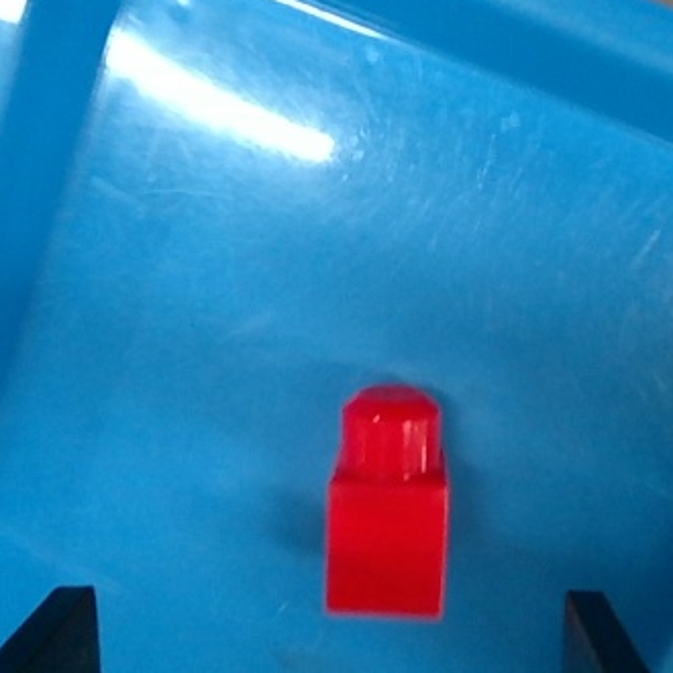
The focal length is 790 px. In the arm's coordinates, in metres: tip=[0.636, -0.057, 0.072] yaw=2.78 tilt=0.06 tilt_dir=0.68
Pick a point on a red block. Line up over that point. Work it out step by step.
Red block: pixel (388, 502)
Going straight down, the gripper lands at: (344, 557)
Error right in the image ≈ 0.010 m
Error up in the image ≈ 0.015 m
Image right, in the arm's axes = (cos(yaw), sin(yaw)) = (cos(2.78), sin(2.78)) = (-0.935, 0.354)
Image up, in the arm's axes = (-sin(yaw), cos(yaw)) = (-0.354, -0.935)
Move = error right * image right + error up * image up = 0.010 * (-0.935, 0.354) + 0.015 * (-0.354, -0.935) = (-0.015, -0.010) m
New position = tip + move = (0.636, -0.057) + (-0.015, -0.010) = (0.621, -0.067) m
Length of the move = sqrt((-0.015)^2 + (-0.010)^2) = 0.018 m
Lined up before moving (within 0.02 m)? 0.018 < 0.02, so yes
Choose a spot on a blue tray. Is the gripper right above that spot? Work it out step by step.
Blue tray: pixel (9, 249)
Going straight down, the gripper lands at: (344, 557)
Error right in the image ≈ -0.091 m
Error up in the image ≈ 0.080 m
Image right, in the arm's axes = (cos(yaw), sin(yaw)) = (cos(2.78), sin(2.78)) = (-0.935, 0.354)
Image up, in the arm's axes = (-sin(yaw), cos(yaw)) = (-0.354, -0.935)
Move = error right * image right + error up * image up = -0.091 * (-0.935, 0.354) + 0.080 * (-0.354, -0.935) = (0.057, -0.107) m
New position = tip + move = (0.636, -0.057) + (0.057, -0.107) = (0.693, -0.164) m
Length of the move = sqrt(0.057^2 + (-0.107)^2) = 0.121 m
Lined up (within 0.02 m)? 0.121 >= 0.02, so no
